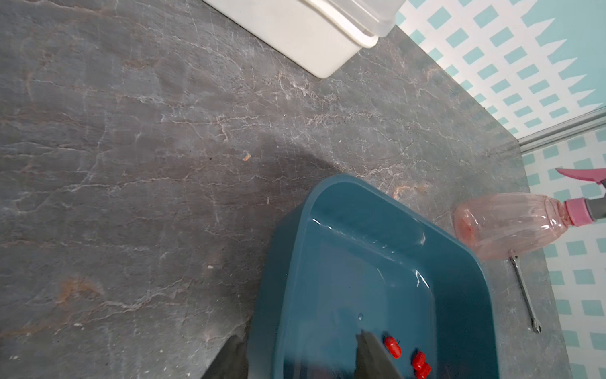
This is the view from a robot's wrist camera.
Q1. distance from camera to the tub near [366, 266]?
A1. Around 0.269 m.

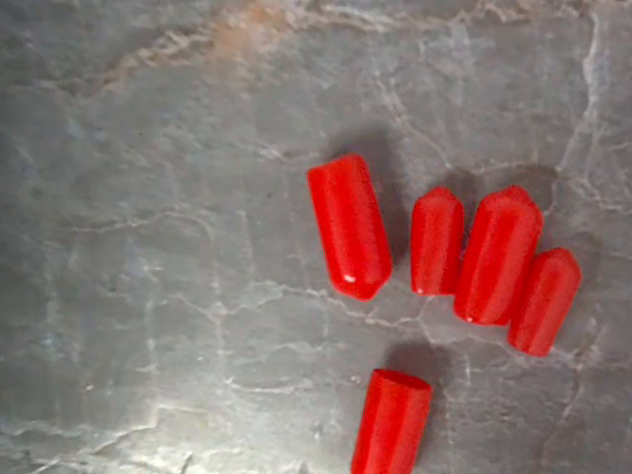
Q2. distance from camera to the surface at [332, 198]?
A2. Around 0.115 m.

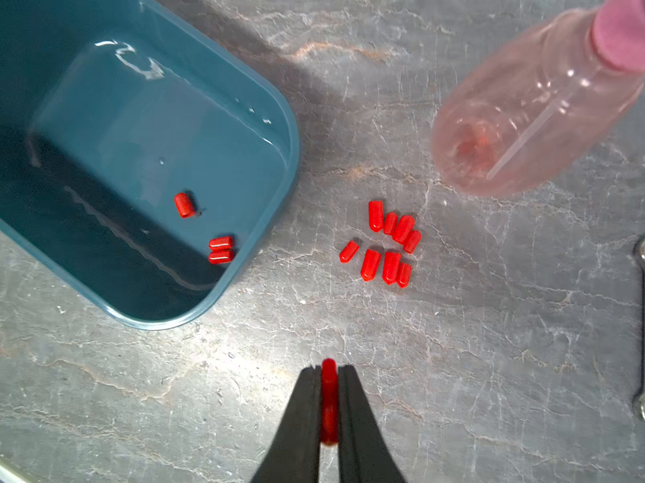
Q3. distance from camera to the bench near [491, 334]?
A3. Around 0.218 m.

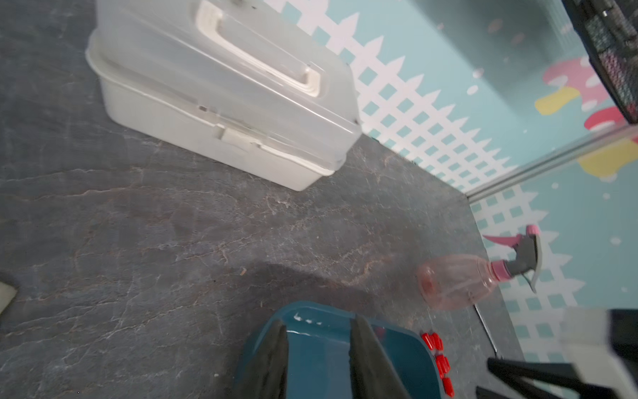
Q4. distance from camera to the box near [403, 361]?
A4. Around 0.315 m.

